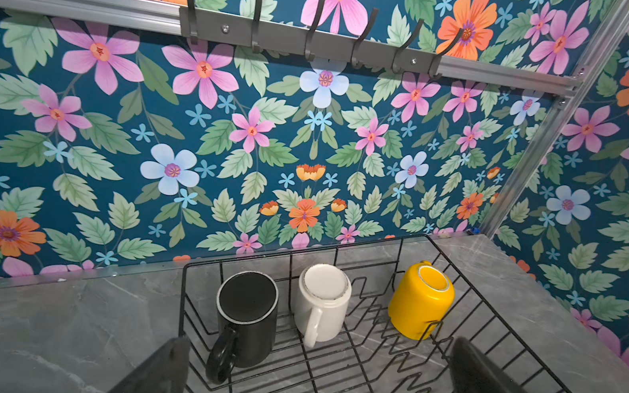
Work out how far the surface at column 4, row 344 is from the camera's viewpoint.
37.5 centimetres
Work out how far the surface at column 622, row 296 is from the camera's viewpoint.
54.9 centimetres
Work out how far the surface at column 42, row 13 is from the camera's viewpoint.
30.4 centimetres
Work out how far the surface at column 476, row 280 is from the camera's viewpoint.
61.8 centimetres
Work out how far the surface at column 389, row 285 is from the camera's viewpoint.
56.4 centimetres
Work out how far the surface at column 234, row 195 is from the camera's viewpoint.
52.4 centimetres
